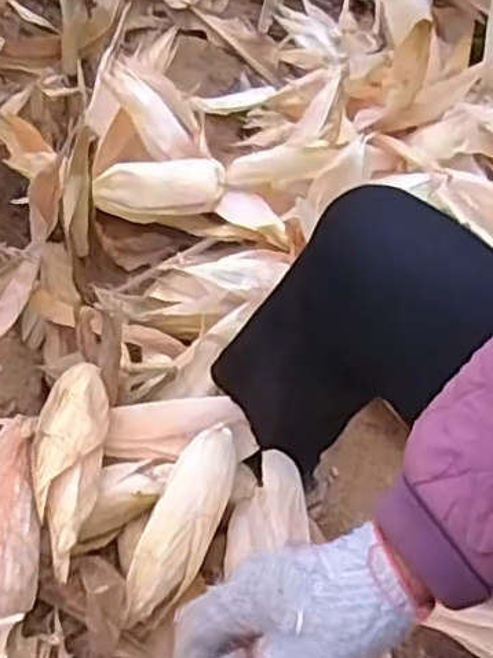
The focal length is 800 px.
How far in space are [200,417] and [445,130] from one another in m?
0.590

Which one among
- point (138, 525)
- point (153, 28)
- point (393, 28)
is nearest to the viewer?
point (138, 525)

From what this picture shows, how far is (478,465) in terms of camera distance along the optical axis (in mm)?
402

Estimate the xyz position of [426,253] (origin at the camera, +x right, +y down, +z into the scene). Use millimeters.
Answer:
(127, -56, 586)

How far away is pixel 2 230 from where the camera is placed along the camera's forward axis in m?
1.087

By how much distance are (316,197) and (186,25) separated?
771 mm

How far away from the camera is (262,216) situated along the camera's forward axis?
3.525 feet

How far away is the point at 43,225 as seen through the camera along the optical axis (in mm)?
854

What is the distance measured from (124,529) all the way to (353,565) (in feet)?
1.486

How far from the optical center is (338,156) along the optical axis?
0.932 meters

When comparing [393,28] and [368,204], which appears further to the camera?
[393,28]

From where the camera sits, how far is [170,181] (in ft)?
3.500

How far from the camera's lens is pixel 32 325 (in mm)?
1024

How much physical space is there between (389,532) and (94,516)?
0.458 meters

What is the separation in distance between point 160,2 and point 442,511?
142.8 cm

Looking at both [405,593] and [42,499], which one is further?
[42,499]

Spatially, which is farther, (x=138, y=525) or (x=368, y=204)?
(x=138, y=525)

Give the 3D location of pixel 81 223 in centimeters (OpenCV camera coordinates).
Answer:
(-21.1, -13.6, 99.2)

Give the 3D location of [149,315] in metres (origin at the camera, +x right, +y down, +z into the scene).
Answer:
(-0.132, -0.020, 1.061)

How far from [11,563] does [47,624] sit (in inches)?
3.51

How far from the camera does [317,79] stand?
4.007 feet

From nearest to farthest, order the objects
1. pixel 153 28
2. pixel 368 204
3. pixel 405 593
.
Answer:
pixel 405 593 → pixel 368 204 → pixel 153 28

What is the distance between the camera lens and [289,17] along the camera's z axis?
4.970 feet
